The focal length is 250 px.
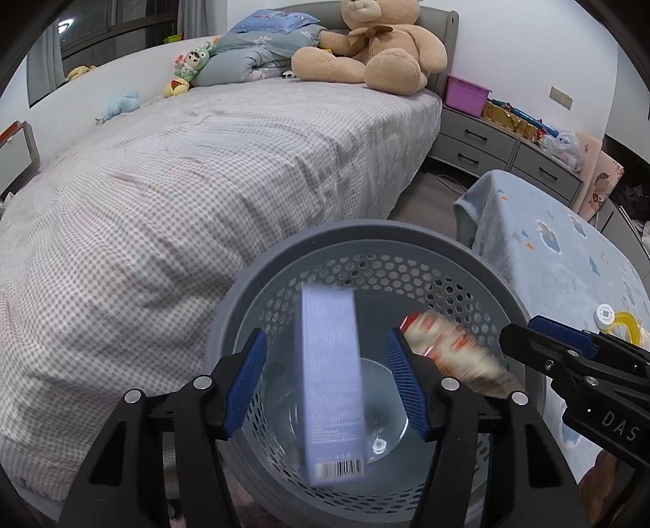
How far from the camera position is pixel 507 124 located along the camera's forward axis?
0.959 meters

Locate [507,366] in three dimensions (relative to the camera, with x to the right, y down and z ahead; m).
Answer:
(0.165, 0.082, 0.173)

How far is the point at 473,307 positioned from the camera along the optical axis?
8.81 inches

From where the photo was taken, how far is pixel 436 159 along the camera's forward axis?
121.7cm

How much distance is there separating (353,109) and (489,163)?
1.104 meters

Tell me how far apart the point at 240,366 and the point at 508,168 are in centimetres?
151.6

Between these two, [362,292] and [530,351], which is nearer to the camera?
[530,351]

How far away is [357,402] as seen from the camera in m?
0.153

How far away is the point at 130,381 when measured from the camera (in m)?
0.150

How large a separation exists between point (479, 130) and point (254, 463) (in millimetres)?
1490

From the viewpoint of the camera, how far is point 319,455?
12.9 cm

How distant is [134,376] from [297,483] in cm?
15.8

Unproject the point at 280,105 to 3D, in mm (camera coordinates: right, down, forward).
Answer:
(-89, -333, 396)

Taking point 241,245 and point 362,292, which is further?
point 362,292

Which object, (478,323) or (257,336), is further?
(478,323)

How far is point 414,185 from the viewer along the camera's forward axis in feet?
3.980

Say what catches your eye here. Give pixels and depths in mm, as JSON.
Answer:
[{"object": "blurred lilac cardboard box", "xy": [331, 382], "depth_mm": 158}, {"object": "round grey plastic wastebasket", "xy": [365, 247], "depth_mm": 243}]

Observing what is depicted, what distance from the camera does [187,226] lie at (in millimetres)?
192
